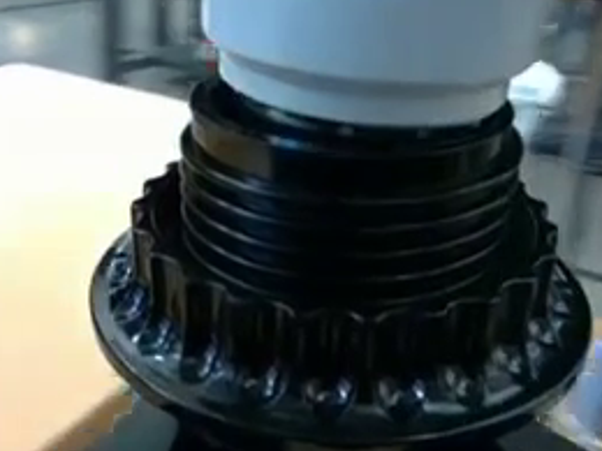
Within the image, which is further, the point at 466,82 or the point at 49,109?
the point at 49,109

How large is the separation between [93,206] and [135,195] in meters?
0.058

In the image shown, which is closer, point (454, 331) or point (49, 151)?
point (454, 331)

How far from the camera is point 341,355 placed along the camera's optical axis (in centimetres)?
7.2

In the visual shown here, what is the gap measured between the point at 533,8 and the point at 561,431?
0.370 meters

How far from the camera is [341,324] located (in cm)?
7.1

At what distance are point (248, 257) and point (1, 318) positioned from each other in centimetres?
56.1

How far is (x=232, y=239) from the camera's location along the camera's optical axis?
2.97 inches

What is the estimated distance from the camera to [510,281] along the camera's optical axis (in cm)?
7.9

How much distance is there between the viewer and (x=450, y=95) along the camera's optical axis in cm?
7.1

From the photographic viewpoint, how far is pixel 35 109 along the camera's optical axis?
108.1 cm

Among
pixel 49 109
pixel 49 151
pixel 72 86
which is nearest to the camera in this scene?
pixel 49 151

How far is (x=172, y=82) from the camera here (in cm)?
298.3

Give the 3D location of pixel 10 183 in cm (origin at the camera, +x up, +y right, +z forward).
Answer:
(4.7, -32.7, 82.5)

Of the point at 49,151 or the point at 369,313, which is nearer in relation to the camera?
the point at 369,313

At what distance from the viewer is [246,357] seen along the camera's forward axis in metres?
0.074

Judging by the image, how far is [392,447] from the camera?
0.070 m

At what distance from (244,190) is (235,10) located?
17 mm

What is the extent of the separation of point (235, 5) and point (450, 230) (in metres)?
0.029

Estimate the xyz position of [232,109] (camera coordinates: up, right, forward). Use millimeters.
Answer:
(11, -7, 76)

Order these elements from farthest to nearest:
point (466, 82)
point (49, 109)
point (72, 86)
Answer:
point (72, 86) > point (49, 109) > point (466, 82)

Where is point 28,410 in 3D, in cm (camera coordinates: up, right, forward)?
(-12.4, -18.3, 48.4)

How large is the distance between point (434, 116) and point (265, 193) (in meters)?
0.017
